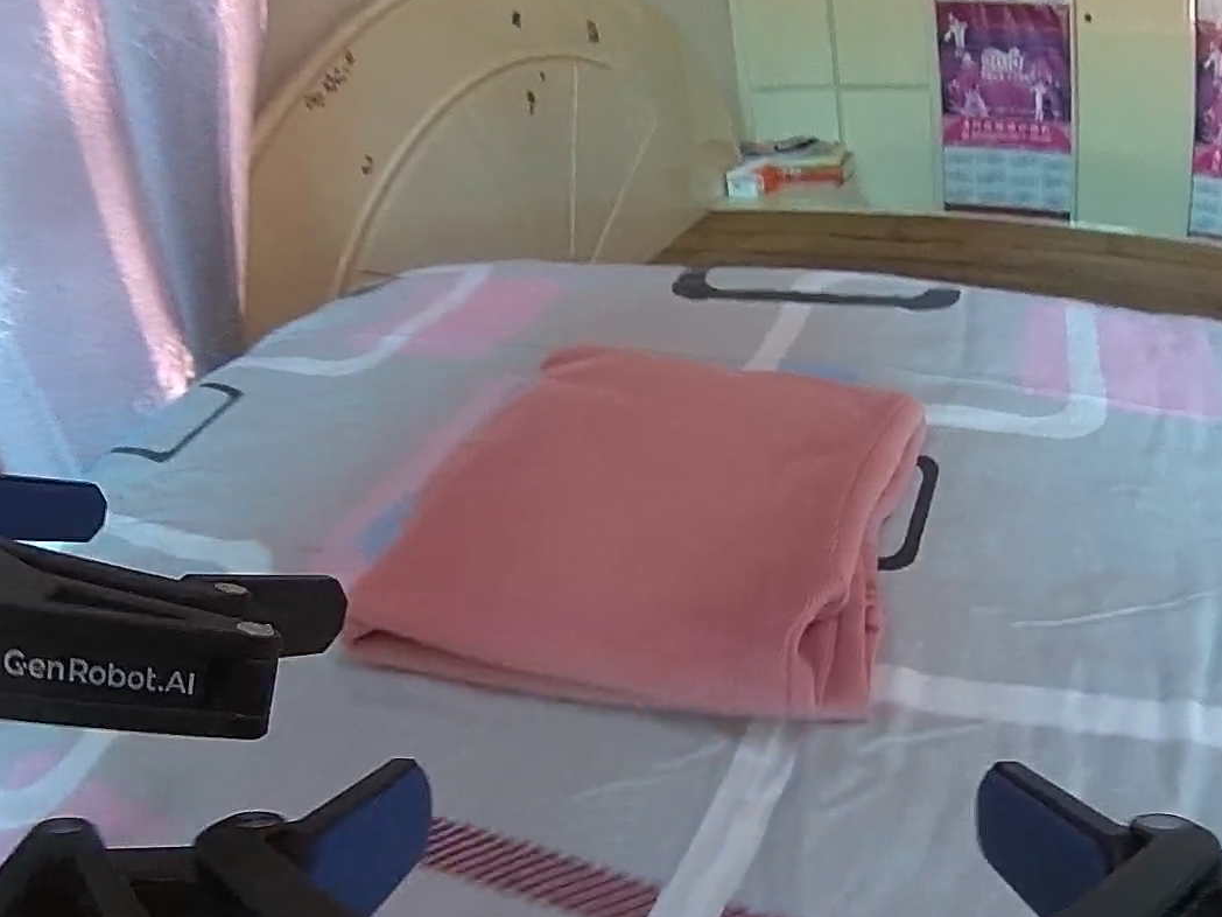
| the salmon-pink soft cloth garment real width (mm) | 234 |
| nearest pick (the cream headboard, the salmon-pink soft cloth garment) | salmon-pink soft cloth garment |
